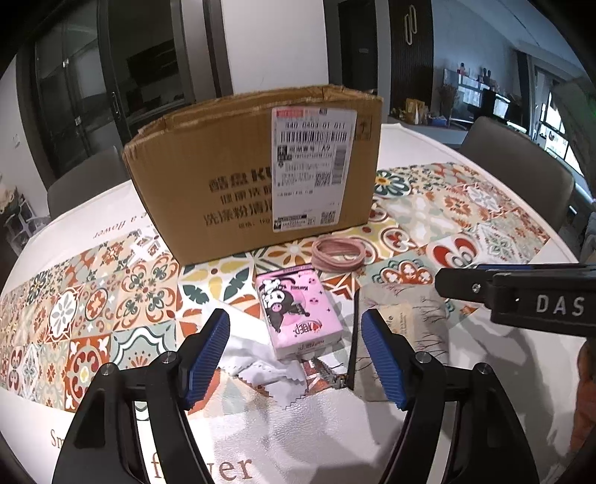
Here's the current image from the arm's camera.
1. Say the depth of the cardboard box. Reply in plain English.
Estimated at 6.4 inches.
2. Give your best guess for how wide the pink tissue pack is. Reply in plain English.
Roughly 1.9 inches.
